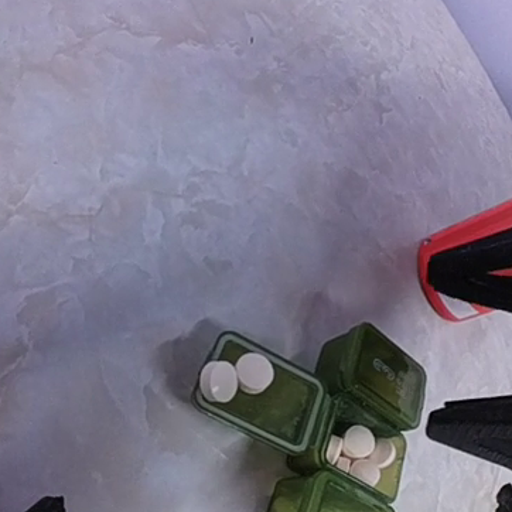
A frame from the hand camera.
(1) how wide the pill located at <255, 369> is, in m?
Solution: Something like 0.011 m.
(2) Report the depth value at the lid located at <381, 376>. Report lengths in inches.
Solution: I'd estimate 6.9 in.
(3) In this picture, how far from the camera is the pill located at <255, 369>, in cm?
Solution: It's roughly 15.2 cm from the lens.
